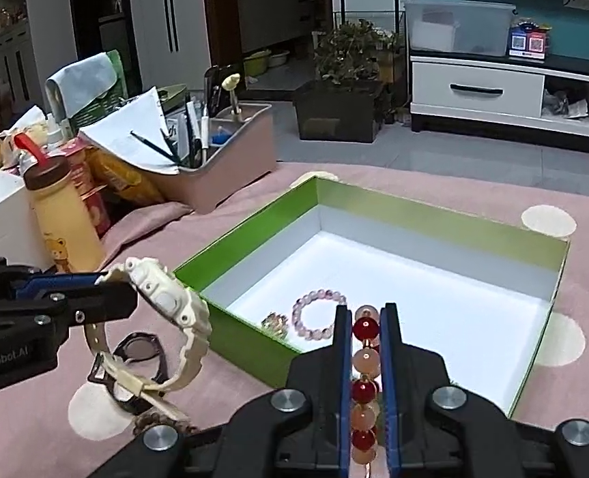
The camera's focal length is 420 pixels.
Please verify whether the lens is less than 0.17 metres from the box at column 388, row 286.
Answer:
No.
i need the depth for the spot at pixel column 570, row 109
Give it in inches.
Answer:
59.8
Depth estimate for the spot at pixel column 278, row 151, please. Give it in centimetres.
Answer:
188.4
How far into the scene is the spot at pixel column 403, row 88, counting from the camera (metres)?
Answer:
1.948
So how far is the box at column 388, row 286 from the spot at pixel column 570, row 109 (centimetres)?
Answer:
170.9
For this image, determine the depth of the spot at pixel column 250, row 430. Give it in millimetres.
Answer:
70
